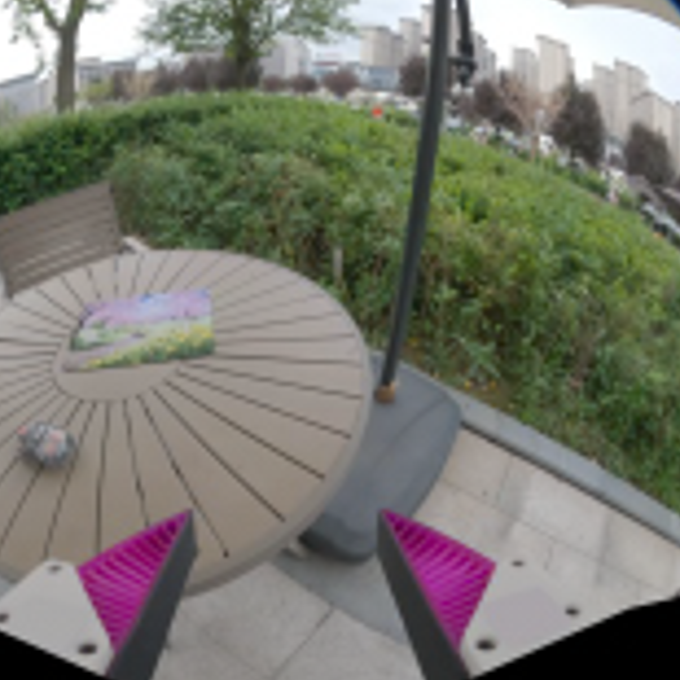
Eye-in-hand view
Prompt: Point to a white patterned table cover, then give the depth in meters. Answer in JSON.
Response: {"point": null, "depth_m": null}

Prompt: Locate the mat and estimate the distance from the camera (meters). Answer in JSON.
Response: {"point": [146, 326], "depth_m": 0.63}

